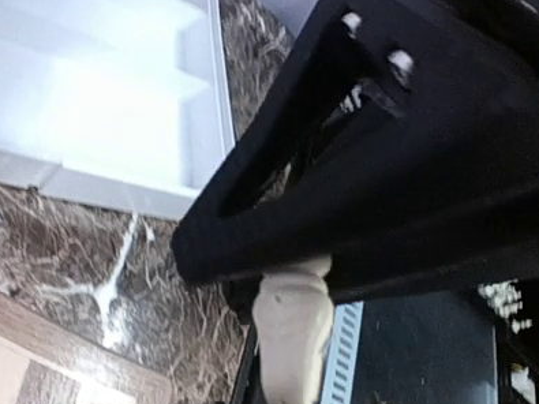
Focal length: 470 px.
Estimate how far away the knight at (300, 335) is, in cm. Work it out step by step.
Physical size: about 1.4 cm
Endpoints: (256, 338), (330, 334)
Size in pixels = sqrt((330 - 256)^2 + (338 - 334)^2) = 74 px
Distance from the camera = focal length * physical size / size in pixels = 470 * 1.4 / 74 = 8.9 cm
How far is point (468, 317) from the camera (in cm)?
63.8
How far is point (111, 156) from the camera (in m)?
0.303
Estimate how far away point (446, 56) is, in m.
0.067
